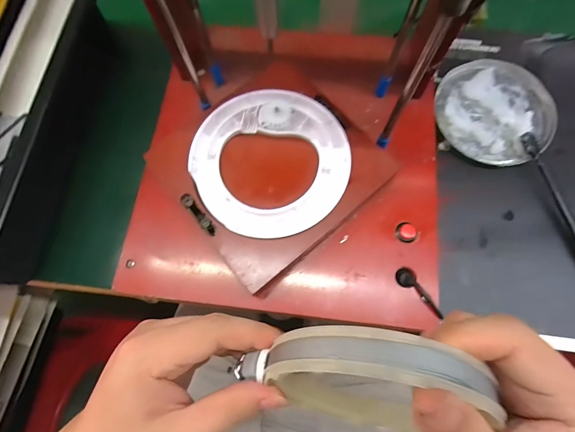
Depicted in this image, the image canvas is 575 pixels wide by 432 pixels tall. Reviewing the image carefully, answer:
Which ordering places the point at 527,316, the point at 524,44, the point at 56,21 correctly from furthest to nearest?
the point at 524,44 > the point at 56,21 > the point at 527,316

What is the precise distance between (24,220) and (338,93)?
0.321m

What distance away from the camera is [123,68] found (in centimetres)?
39.5

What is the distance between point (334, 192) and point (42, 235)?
0.962ft

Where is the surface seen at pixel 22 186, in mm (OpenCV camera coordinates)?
(-236, -27, 277)

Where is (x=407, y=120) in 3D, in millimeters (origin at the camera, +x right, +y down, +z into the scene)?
(118, -95, 308)

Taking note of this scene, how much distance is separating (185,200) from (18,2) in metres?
0.263

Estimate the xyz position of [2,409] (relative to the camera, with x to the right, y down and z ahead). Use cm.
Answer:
(-38.7, 26.2, 42.2)

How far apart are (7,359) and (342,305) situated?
459mm

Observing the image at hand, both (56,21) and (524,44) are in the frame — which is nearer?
(56,21)

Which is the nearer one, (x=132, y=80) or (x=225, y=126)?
(x=225, y=126)

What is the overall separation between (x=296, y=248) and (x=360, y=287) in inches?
2.70

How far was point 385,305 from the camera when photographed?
257mm

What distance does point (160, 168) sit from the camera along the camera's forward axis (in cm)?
27.6

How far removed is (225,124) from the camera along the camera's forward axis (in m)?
0.276

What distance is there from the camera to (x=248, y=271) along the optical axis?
24.2cm

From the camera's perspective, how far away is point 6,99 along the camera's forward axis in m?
0.294

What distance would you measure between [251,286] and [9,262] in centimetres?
22.0

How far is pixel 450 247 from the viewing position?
31.3cm

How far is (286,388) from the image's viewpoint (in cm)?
21.7

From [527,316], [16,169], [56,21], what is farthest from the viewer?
[56,21]

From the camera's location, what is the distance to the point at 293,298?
0.856 feet
